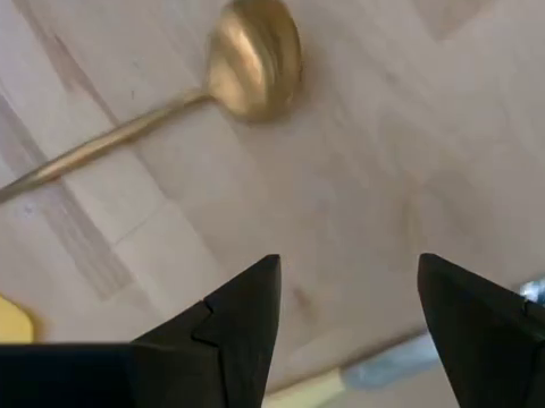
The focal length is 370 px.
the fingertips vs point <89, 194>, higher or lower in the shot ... lower
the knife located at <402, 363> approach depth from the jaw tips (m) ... 0.044
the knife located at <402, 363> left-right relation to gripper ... right
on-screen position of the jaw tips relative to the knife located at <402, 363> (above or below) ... above
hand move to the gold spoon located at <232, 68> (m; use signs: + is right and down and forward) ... -0.046, -0.056, 0.072
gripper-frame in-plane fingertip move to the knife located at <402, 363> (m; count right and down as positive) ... 0.032, 0.078
